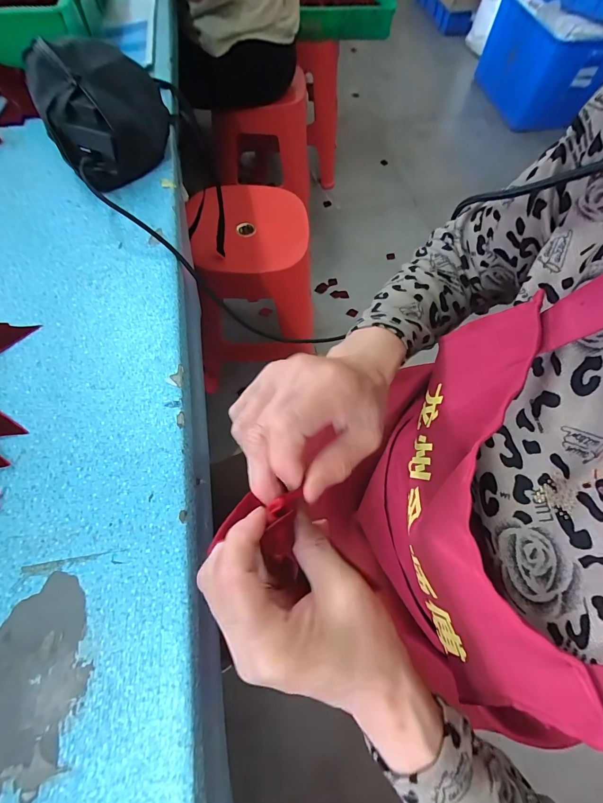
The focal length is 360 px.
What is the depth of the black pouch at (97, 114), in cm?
45.3
